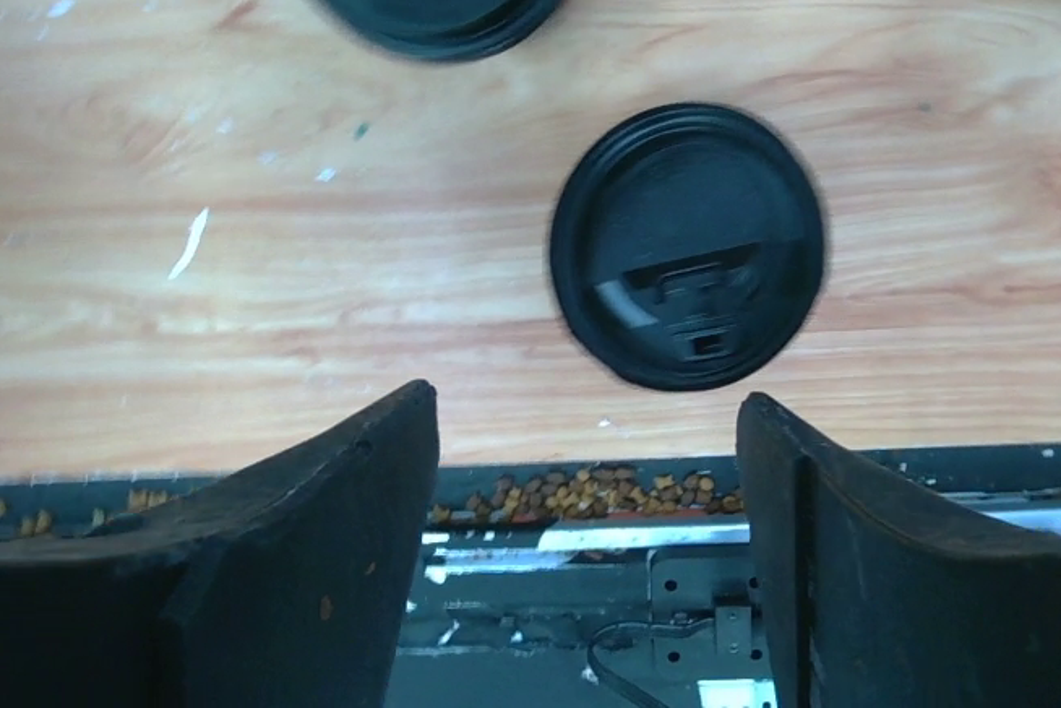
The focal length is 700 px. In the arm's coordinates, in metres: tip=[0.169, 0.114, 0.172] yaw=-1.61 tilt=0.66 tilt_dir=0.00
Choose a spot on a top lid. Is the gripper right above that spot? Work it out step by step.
Top lid: pixel (688, 228)
Going straight down, the gripper lands at: (606, 307)
Error right in the picture ≈ 0.028 m
Error up in the picture ≈ 0.026 m
Picture right, in the arm's axes = (cos(yaw), sin(yaw)) = (cos(-1.61), sin(-1.61)) = (-0.039, -0.999)
Picture up, in the arm's axes = (-sin(yaw), cos(yaw)) = (0.999, -0.039)
Move = error right * picture right + error up * picture up = 0.028 * (-0.039, -0.999) + 0.026 * (0.999, -0.039) = (0.025, -0.029) m
New position = tip + move = (0.169, 0.114) + (0.025, -0.029) = (0.194, 0.085) m
Distance to move = sqrt(0.025^2 + (-0.029)^2) = 0.038 m
Lined up (within 0.02 m)? 0.038 >= 0.02, so no
